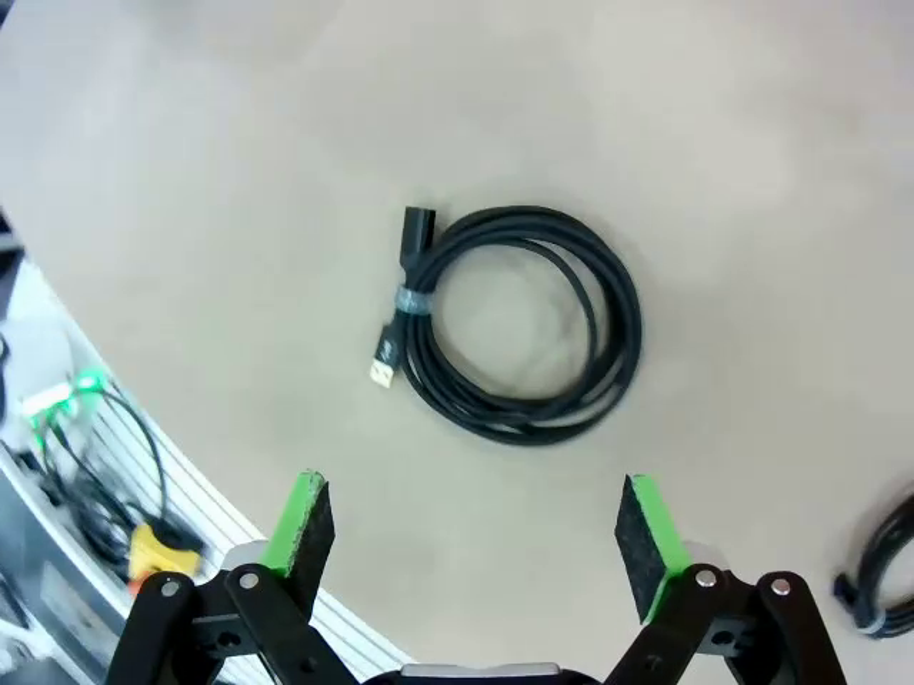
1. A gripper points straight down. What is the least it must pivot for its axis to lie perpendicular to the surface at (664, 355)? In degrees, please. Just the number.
0
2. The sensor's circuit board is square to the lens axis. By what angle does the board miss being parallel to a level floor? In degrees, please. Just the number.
17
